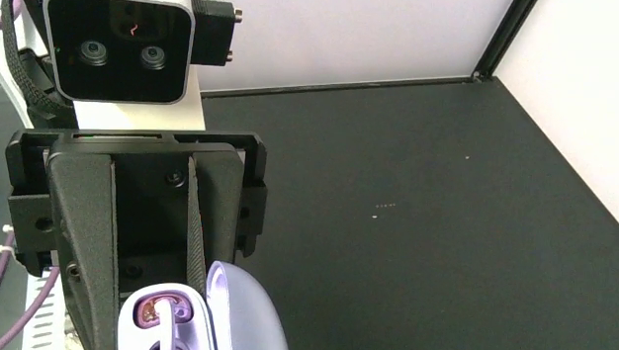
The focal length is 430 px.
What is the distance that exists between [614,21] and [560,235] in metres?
0.348

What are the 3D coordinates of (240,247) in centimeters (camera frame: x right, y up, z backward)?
(-3.4, -3.6, -21.1)

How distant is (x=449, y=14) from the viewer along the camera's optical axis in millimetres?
819

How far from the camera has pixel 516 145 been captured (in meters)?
0.771

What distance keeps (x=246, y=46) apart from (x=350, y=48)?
19.7 cm

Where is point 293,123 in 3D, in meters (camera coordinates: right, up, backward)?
(-0.027, 0.085, -0.708)

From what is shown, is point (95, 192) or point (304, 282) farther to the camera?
point (304, 282)

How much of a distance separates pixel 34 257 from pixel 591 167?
2.689ft

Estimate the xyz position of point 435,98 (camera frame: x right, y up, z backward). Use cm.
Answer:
(23.9, 14.5, -82.1)

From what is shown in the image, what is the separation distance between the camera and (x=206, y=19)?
0.483ft

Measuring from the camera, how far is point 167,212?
17.3cm

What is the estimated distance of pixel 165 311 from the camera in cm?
12.4

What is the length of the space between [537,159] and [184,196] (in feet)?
2.420

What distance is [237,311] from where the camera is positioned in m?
0.115

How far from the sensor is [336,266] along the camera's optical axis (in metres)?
0.546

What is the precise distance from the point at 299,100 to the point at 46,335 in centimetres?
50.5

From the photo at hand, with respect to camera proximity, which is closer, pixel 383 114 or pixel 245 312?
pixel 245 312

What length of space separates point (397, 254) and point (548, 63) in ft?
1.652

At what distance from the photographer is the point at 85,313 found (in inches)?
5.83

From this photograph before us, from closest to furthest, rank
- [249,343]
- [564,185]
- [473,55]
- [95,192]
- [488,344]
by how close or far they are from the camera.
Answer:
[249,343] → [95,192] → [488,344] → [564,185] → [473,55]

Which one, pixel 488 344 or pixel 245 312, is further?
pixel 488 344

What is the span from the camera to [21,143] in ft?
0.517

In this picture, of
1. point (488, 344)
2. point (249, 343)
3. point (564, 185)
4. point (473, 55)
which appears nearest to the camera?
point (249, 343)
